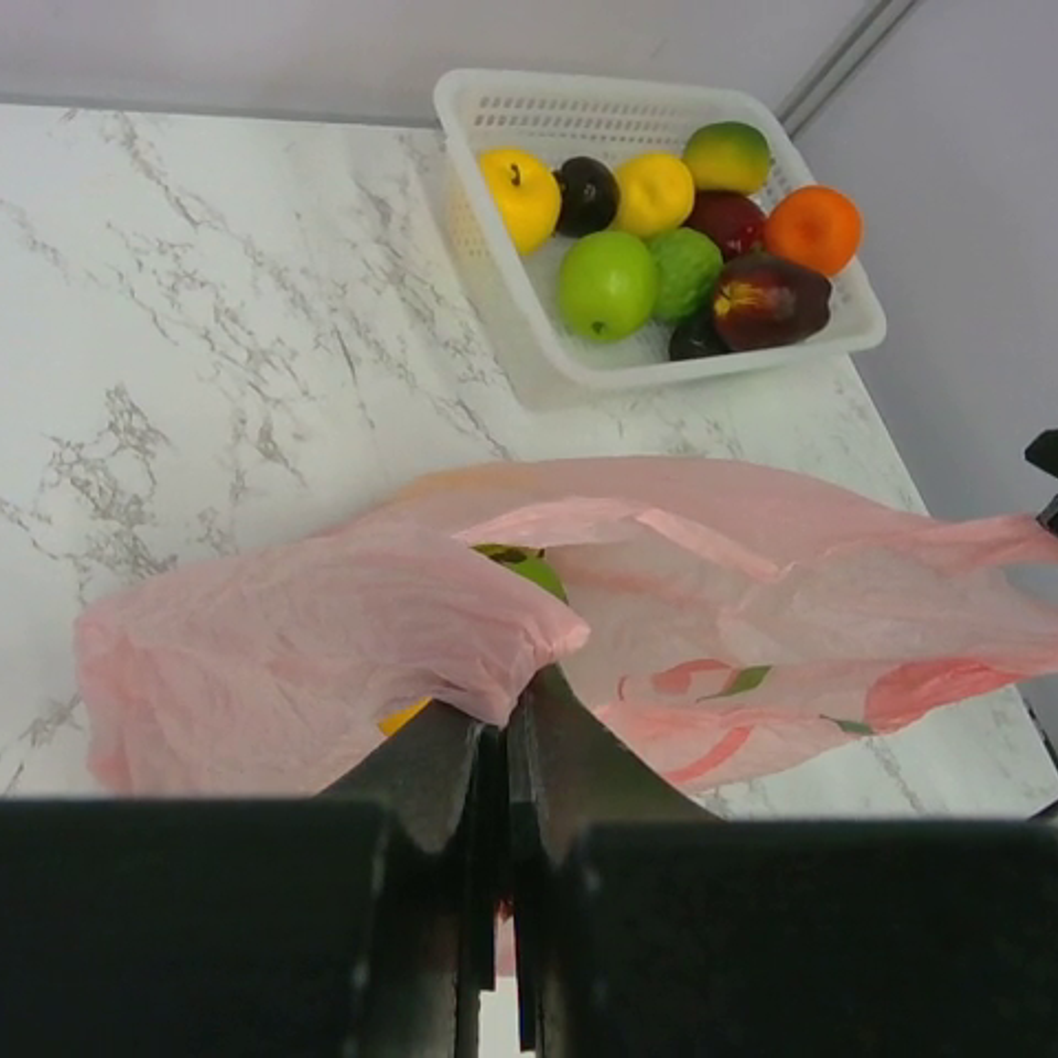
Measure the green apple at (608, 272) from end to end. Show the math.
Real size ~ 7.9 cm
Opposite edges: (608, 232), (608, 340)
Size in the image = 340 - 232 = 108 px
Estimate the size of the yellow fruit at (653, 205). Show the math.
Real size ~ 6.7 cm
Opposite edges: (653, 153), (653, 234)
Size in the image = 234 - 153 = 81 px
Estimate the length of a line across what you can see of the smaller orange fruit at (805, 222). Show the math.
Real size ~ 7.2 cm
Opposite edges: (774, 209), (857, 244)
Size in the image = sqrt((857 - 774)**2 + (244 - 209)**2) = 90 px
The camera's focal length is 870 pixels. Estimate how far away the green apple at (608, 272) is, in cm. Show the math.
Distance = focal length * real size / size in the image = 870 * 7.9 / 108 = 63.6 cm
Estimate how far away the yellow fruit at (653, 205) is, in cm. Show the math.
Distance = focal length * real size / size in the image = 870 * 6.7 / 81 = 72.0 cm
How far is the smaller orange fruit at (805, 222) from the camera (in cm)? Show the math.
Distance = focal length * real size / size in the image = 870 * 7.2 / 90 = 69.6 cm
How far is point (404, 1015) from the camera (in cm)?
4.7
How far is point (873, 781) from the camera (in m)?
0.659
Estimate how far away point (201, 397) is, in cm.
54.5
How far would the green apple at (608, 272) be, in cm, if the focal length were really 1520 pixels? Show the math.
Distance = focal length * real size / size in the image = 1520 * 7.9 / 108 = 111.2 cm
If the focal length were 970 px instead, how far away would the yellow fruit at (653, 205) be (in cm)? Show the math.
Distance = focal length * real size / size in the image = 970 * 6.7 / 81 = 80.2 cm
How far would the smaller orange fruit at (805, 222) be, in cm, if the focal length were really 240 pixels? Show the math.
Distance = focal length * real size / size in the image = 240 * 7.2 / 90 = 19.2 cm
